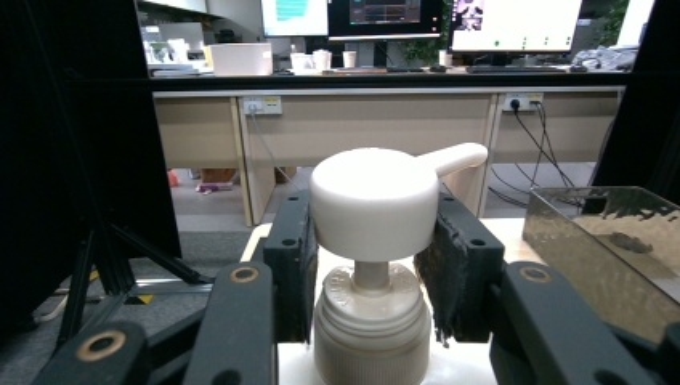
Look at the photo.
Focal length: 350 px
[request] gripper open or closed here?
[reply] It's partly open, with the jaws apart rather than shut together.
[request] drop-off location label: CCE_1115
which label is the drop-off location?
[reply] CCE_1115
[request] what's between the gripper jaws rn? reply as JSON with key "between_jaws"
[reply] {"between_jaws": "white pump dispenser top"}
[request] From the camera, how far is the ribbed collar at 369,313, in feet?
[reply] approximately 0.3 feet
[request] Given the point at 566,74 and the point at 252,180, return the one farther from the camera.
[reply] the point at 252,180
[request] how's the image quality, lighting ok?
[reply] The lighting is good enough to see the scene clearly, though the image is a bit soft and low-res.
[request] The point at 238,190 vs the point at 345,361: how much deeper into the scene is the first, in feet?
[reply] approximately 7.3 feet
